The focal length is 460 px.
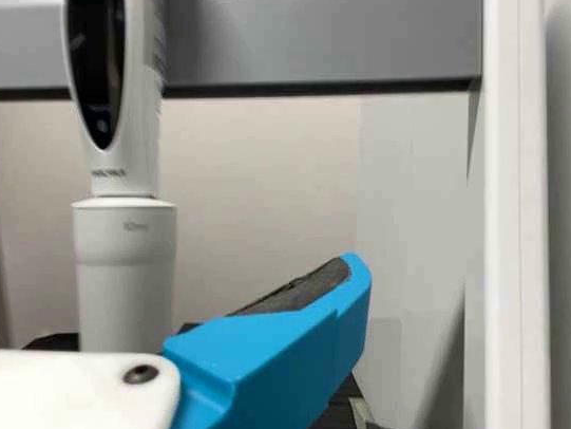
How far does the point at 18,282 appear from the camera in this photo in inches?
37.60

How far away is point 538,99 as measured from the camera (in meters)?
0.160

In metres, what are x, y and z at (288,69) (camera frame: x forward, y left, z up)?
(0.184, -0.001, 0.058)

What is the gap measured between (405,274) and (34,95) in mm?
270

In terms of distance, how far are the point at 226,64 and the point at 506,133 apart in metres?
0.110

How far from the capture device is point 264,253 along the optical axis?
82.2cm

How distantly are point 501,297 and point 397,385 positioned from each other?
0.254 m

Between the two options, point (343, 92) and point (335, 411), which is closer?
point (343, 92)

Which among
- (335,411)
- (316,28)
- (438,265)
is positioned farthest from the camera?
(335,411)

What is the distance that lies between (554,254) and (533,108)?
0.230 ft

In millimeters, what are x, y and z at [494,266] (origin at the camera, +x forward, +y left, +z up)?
(159, -72, -18)

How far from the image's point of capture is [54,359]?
6.7 cm

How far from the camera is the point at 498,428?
6.14 inches

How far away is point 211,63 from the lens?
19.0 cm

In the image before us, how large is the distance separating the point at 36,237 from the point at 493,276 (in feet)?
3.095

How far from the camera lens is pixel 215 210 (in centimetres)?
82.4

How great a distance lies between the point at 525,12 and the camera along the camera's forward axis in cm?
16.3

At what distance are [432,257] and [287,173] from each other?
503 mm

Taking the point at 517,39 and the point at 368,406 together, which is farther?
the point at 368,406

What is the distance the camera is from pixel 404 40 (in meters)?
0.176

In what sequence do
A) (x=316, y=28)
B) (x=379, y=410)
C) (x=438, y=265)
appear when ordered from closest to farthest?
(x=316, y=28) → (x=438, y=265) → (x=379, y=410)

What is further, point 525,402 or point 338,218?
point 338,218

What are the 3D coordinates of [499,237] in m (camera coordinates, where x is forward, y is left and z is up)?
(0.159, -0.074, -0.008)
